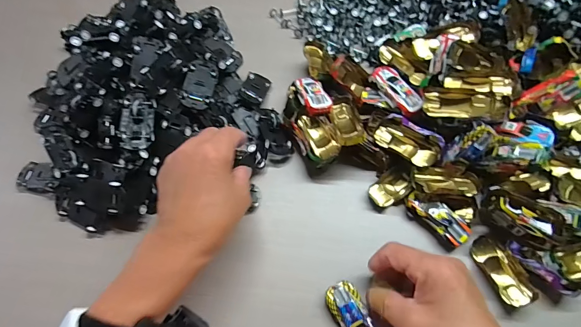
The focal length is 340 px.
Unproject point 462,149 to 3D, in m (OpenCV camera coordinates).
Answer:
(0.164, -0.013, 0.329)

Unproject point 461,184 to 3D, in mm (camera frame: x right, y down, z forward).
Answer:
(173, 22, 348)

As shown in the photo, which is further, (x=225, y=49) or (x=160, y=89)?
(x=225, y=49)

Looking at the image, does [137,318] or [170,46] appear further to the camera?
[170,46]

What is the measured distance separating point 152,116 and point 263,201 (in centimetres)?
14.2

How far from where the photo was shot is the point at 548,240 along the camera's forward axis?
30.0cm

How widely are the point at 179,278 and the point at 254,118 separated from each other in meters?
0.198

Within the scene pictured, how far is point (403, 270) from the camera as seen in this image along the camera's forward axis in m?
0.269

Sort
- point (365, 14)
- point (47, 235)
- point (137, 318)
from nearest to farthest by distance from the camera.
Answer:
1. point (137, 318)
2. point (365, 14)
3. point (47, 235)

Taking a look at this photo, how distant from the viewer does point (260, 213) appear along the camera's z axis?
0.349m

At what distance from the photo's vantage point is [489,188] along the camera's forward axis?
32.5 centimetres

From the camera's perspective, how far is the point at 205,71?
0.369 m

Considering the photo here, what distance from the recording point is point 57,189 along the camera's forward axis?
0.356m

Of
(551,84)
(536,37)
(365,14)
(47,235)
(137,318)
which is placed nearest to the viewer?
(137,318)

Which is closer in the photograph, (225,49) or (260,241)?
(260,241)

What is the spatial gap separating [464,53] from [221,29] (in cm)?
29.9

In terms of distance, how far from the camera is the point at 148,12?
37.9 centimetres

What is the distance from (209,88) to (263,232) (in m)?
0.158

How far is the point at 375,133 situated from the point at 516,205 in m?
0.140

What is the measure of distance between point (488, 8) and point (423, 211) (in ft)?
0.808

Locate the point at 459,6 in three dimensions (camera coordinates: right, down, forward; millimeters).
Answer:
(209, -194, 426)

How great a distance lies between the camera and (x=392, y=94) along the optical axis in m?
0.352

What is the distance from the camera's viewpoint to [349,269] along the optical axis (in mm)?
331
